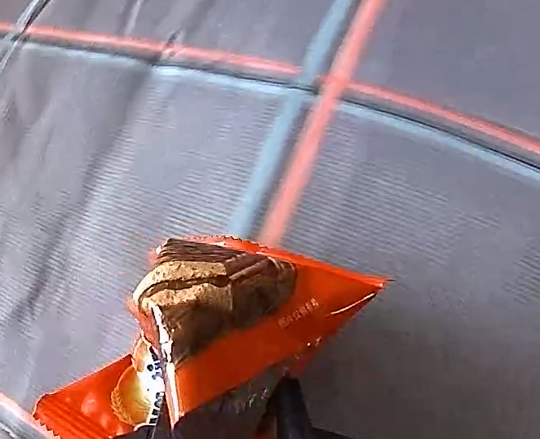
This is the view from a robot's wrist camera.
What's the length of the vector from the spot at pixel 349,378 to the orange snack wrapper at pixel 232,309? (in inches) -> 2.2
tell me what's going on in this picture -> a dark gripper at the bottom edge is at a shiny orange packet with a picture of brown, layered food on it. behind it is a grey cloth with red and light blue stripes that cross each other. the fabric has some wrinkles and fills the rest of the view.
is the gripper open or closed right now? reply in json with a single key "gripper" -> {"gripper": "closed"}
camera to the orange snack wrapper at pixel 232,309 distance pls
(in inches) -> 4.6
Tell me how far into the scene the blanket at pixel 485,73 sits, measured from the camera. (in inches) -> 6.8
